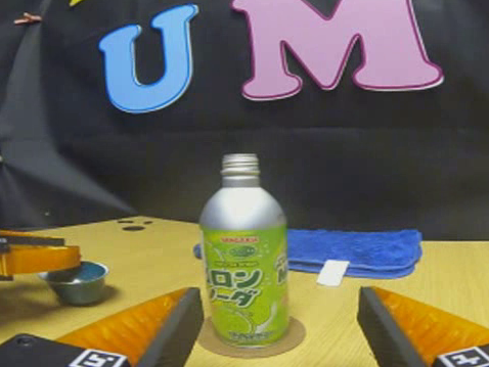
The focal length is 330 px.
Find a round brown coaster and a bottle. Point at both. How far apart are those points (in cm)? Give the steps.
Round brown coaster: at (293, 338), depth ≈ 26.6 cm
Bottle: at (242, 219), depth ≈ 22.8 cm
Difference across the image ≈ 14.0 cm
Depth difference = 26.6 - 22.8 = 3.8 cm
Straight-line distance = √(difference across the image² + depth difference²) = √(14.0² + 3.8²) = 14.5 cm
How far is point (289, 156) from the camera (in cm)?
59.5
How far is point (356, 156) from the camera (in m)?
0.548
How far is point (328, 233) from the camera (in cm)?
57.0
